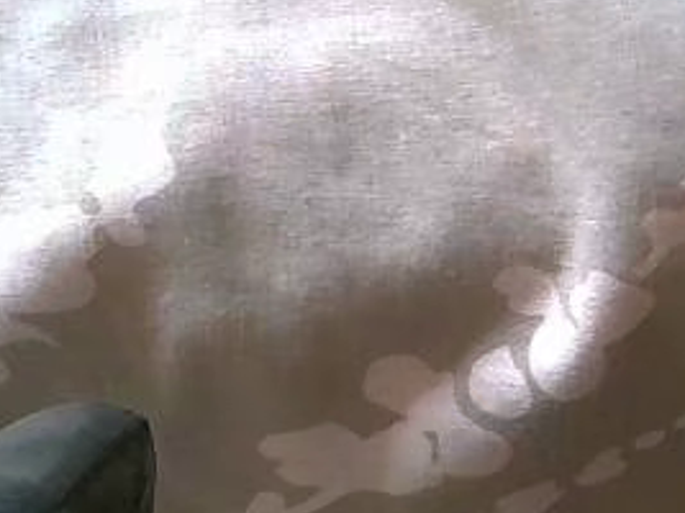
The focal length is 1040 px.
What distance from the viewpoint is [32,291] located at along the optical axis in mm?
161

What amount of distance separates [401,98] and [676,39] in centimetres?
4.1

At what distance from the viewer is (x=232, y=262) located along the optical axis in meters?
0.161

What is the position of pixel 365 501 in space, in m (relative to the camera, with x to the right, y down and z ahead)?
(0.004, 0.042, 0.174)

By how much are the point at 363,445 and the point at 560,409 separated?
3.3cm

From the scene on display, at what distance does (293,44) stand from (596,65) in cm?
4.5

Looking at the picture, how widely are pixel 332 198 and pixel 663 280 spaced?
5.2 centimetres

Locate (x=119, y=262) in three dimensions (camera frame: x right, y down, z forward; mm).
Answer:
(-34, 1, 160)

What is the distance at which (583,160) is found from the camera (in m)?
0.152

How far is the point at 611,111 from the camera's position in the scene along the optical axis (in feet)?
0.493

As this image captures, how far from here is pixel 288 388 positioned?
0.544ft

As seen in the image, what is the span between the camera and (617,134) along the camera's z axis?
0.151 m

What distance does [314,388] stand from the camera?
0.166 meters

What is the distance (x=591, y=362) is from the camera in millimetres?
160

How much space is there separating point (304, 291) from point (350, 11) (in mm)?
42

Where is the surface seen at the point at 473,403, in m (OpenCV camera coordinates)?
(0.021, 0.024, 0.165)

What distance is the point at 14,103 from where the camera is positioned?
0.161 metres
